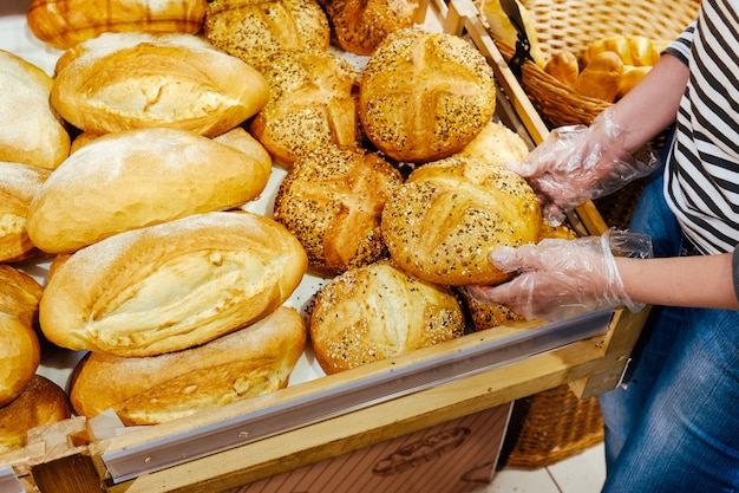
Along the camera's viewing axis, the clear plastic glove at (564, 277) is 1.063m out.
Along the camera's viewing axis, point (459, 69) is 1.192m out.
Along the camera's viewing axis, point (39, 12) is 1.249m out.
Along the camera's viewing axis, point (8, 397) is 0.971m out.
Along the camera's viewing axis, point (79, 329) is 0.985m out.
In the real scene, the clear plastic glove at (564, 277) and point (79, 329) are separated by 0.482m, point to point.
